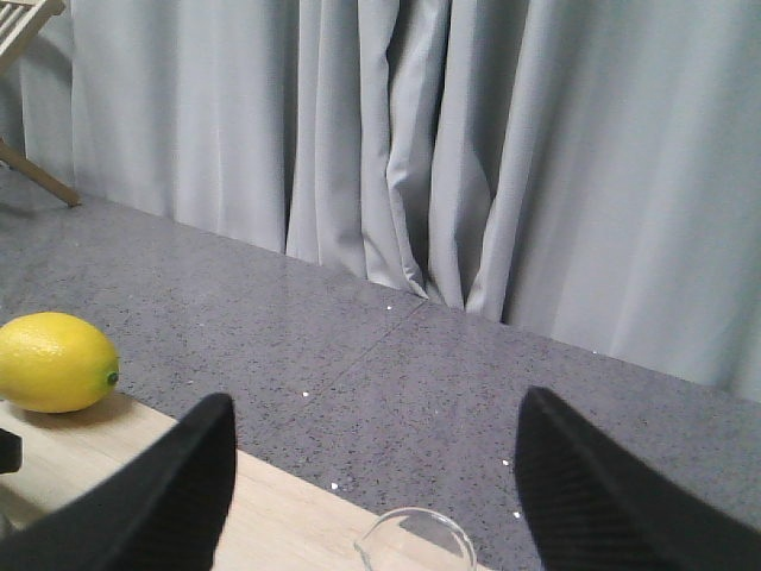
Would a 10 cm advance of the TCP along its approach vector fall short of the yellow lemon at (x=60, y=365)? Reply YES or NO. YES.
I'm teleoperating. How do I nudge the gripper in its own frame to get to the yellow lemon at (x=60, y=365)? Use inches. You'd move 7.8 in to the left, 4.3 in down and 8.8 in forward.
